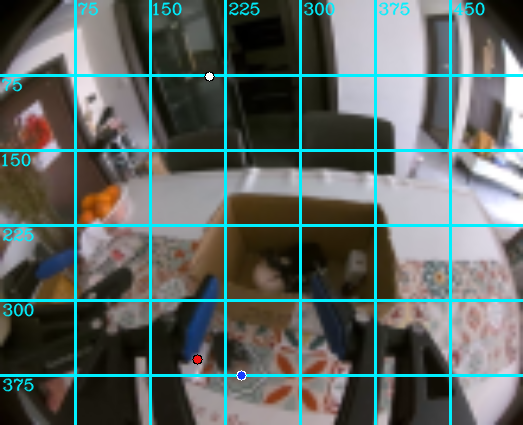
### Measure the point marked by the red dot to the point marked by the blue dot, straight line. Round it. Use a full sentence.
The direct distance between the point marked by the red dot and the point marked by the blue dot works out to 8 centimeters.

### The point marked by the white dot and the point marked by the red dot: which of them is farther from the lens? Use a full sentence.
In terms of distance to the camera, between the point marked by the white dot and the point marked by the red dot the larger belongs to the point marked by the white dot.

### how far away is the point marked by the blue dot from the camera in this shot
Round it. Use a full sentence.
The picture puts the point marked by the blue dot at a depth of 26 centimeters.

